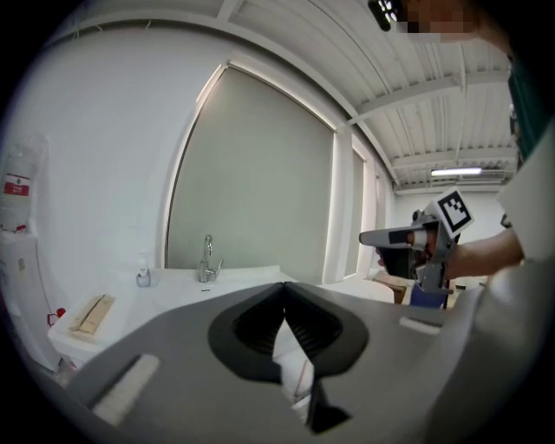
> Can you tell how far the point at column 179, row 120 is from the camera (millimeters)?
roughly 508 millimeters
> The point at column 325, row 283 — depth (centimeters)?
roughly 146.6 centimeters
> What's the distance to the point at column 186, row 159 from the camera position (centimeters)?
roughly 68.7 centimeters
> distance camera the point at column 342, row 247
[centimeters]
roughly 142.8 centimeters
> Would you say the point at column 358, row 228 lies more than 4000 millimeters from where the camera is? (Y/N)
N
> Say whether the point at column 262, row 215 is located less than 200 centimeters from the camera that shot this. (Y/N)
Y
